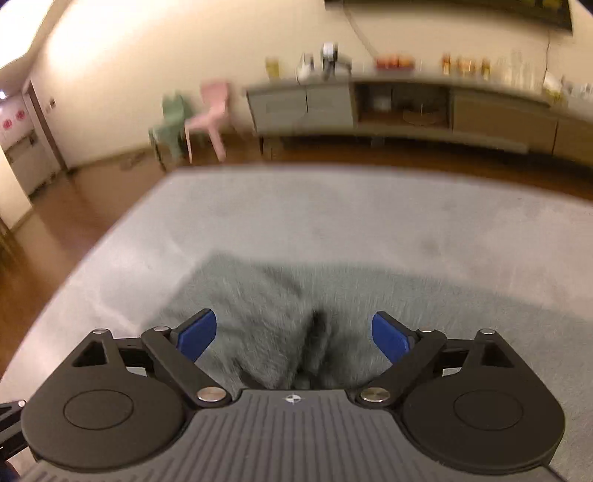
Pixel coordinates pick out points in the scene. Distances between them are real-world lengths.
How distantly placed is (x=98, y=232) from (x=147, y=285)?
1.588 metres

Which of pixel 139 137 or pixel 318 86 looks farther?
pixel 139 137

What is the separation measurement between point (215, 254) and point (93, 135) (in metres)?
3.638

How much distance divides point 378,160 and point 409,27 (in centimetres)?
82.7

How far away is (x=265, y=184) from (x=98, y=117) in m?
3.295

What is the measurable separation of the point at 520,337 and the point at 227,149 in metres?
2.014

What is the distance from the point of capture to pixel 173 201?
0.478 m

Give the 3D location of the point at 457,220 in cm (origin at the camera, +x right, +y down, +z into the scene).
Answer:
(19.8, -3.2, 29.7)

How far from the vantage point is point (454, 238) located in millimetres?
277

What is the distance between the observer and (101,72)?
6.229ft

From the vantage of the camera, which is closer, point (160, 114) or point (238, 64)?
point (238, 64)

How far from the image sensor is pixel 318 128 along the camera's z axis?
55.54 inches

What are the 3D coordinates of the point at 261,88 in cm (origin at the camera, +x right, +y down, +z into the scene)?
(-20.0, -89.1, 136.2)

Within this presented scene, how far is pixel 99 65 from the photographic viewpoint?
1.835 metres

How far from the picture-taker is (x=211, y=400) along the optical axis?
0.164 feet

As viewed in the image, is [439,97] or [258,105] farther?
[258,105]

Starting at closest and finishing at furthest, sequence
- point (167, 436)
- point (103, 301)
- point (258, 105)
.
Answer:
1. point (167, 436)
2. point (103, 301)
3. point (258, 105)

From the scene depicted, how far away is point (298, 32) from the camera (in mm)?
1307

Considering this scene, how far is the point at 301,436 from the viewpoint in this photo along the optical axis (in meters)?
0.044

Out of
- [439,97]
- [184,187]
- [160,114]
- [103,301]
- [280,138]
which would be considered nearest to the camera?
[103,301]

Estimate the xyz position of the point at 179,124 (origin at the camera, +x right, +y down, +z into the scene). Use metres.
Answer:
(-0.941, -0.985, 1.922)

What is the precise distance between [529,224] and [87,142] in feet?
13.840

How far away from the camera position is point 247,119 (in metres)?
1.903
